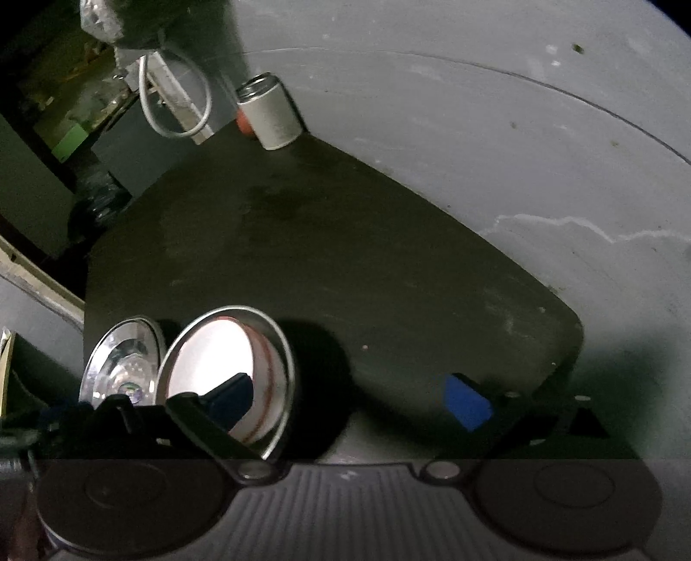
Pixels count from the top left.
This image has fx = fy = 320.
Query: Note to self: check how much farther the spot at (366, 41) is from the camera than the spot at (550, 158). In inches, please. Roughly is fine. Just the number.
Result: 2
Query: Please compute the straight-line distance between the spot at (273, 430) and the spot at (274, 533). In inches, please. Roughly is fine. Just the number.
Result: 6
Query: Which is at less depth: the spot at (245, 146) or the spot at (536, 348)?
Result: spot at (536, 348)
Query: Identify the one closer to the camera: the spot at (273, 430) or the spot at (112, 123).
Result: spot at (273, 430)
